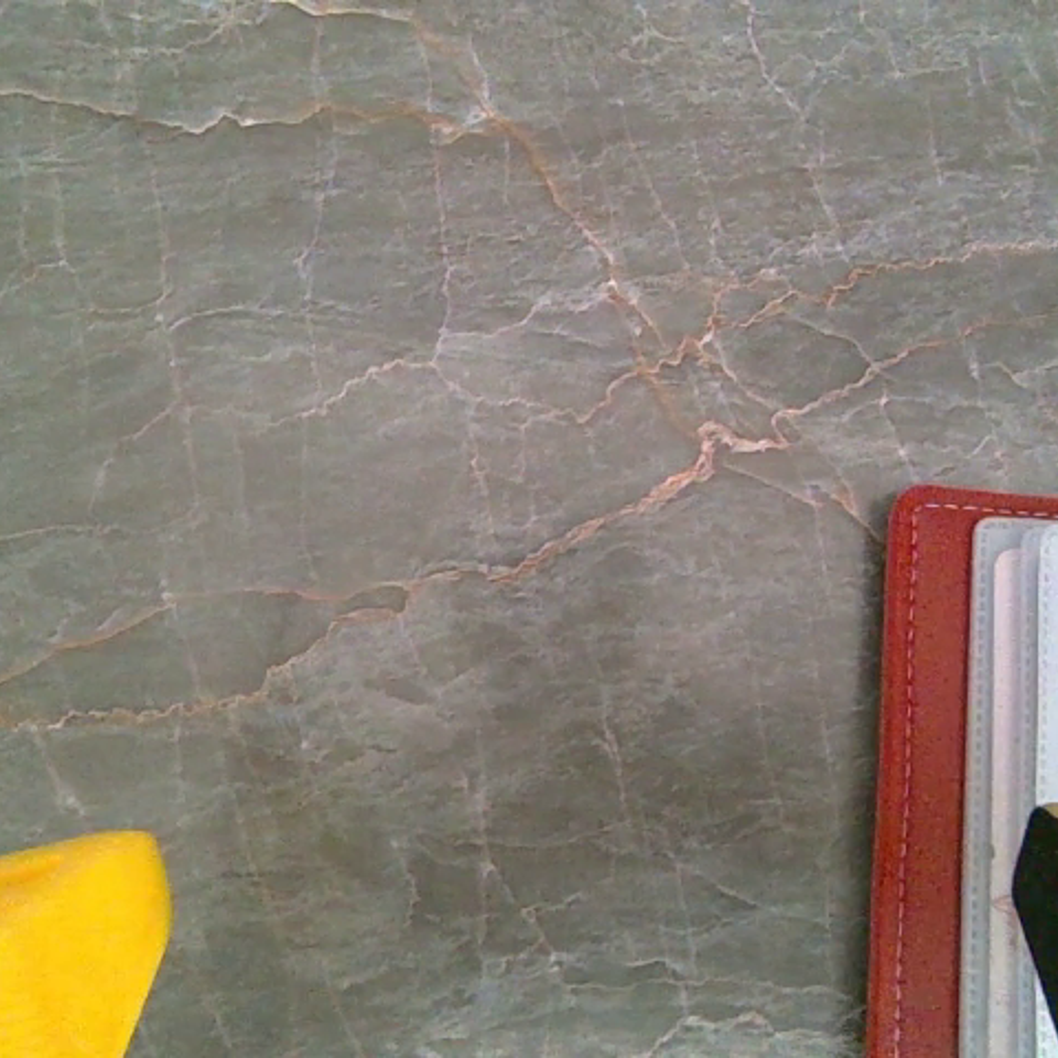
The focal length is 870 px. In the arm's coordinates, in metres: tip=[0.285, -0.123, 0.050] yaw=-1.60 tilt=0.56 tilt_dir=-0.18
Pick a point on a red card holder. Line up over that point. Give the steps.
Red card holder: pixel (913, 948)
Where the gripper would land: (568, 781)
Offset right in the image ≈ 0.053 m
Offset up in the image ≈ -0.026 m
Image right, in the arm's axes = (cos(yaw), sin(yaw)) = (cos(-1.60), sin(-1.60)) = (-0.029, -1.000)
Image up, in the arm's axes = (-sin(yaw), cos(yaw)) = (1.000, -0.029)
Move = offset right · image right + offset up · image up = 0.053 · (-0.029, -1.000) + (-0.026) · (1.000, -0.029) = (-0.028, -0.052) m
Goal = tip + move = (0.285, -0.123) + (-0.028, -0.052) = (0.257, -0.175) m
Length of the move = √((-0.028)² + (-0.052)²) = 0.059 m
Lined up to begin with (within 0.02 m)? 0.059 ≥ 0.02, so no
